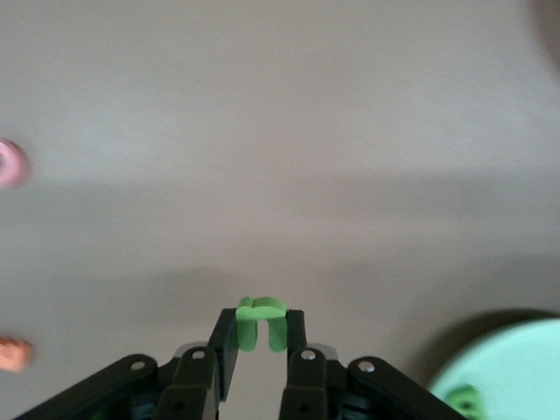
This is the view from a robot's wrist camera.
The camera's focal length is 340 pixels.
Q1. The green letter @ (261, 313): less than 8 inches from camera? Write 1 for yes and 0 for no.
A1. 1

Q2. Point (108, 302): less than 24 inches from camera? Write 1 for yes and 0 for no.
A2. 1

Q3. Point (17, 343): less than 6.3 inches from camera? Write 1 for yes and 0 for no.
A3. 0

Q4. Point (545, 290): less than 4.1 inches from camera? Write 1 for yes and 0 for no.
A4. 0

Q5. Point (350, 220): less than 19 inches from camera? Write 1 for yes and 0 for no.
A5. 1

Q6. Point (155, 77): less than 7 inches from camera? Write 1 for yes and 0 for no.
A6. 0

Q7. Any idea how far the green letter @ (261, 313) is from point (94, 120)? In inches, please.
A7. 7 inches.

